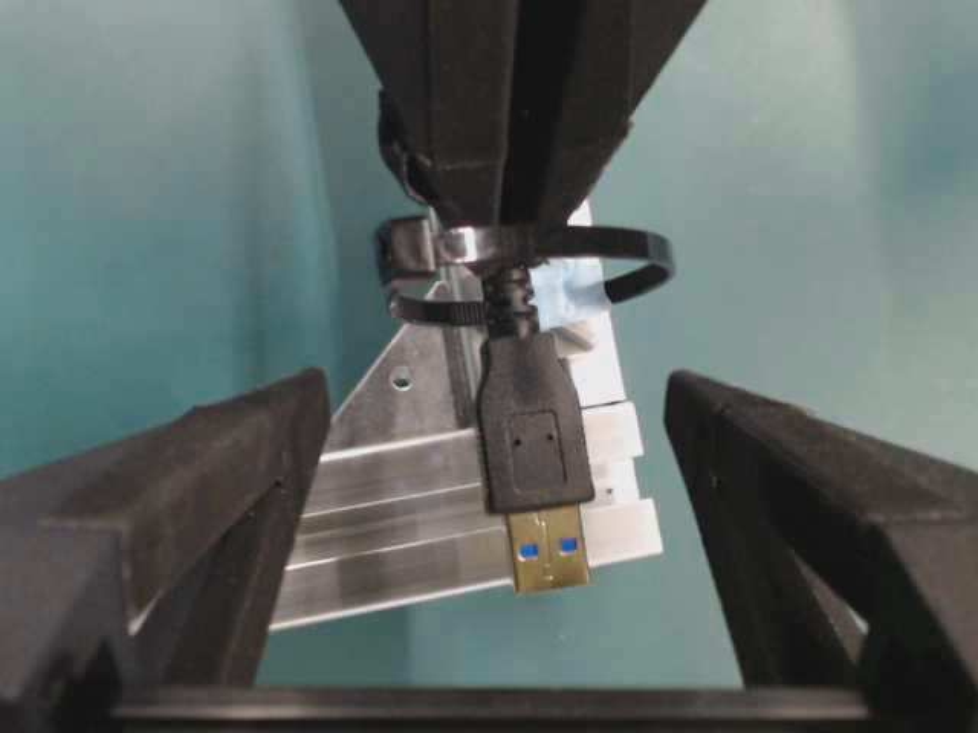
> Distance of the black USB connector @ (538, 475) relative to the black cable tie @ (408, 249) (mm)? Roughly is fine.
47mm
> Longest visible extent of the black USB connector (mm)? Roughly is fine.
39mm
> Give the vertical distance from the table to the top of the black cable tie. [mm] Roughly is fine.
95mm
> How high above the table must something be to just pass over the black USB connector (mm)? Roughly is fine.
64mm
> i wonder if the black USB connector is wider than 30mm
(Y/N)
N
